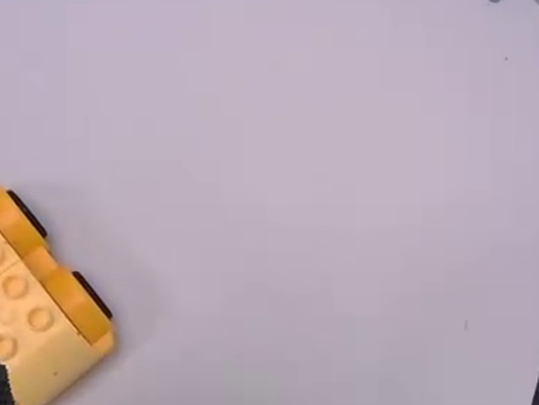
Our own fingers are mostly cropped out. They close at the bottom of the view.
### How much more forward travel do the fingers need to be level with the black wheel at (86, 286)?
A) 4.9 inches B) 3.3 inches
A) 4.9 inches

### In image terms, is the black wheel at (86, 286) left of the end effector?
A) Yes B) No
A) Yes

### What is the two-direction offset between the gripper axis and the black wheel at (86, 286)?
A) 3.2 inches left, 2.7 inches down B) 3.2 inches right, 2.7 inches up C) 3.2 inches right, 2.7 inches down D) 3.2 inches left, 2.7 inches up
A) 3.2 inches left, 2.7 inches down

